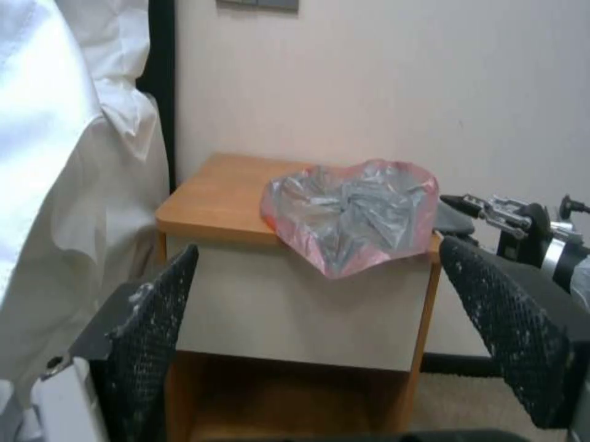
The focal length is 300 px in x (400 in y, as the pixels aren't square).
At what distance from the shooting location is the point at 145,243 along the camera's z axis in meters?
0.491

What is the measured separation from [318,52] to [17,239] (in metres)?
0.628

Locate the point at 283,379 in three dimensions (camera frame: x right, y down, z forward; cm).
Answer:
(-2.8, 27.9, 71.2)

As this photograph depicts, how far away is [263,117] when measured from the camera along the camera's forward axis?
68.1 centimetres

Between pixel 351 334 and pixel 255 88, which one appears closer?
pixel 351 334

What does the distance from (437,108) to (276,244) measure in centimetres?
50.5

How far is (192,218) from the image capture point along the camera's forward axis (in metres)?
0.399

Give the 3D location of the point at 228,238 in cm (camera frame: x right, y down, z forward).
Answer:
(-8.7, 1.4, 39.1)

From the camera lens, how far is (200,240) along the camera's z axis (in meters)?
0.407

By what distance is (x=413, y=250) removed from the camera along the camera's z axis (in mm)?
357

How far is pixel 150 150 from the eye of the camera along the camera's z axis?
0.527 metres

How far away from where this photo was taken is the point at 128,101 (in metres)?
0.456

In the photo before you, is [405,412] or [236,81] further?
[236,81]

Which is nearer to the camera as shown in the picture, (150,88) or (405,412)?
(405,412)

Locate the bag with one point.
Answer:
(354,212)

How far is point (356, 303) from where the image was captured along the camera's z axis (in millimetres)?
441

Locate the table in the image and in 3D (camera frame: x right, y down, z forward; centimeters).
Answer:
(209, 202), at (-12.8, -2.5, 44.9)

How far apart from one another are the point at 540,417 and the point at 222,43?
0.683m

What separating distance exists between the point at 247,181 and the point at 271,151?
0.171m
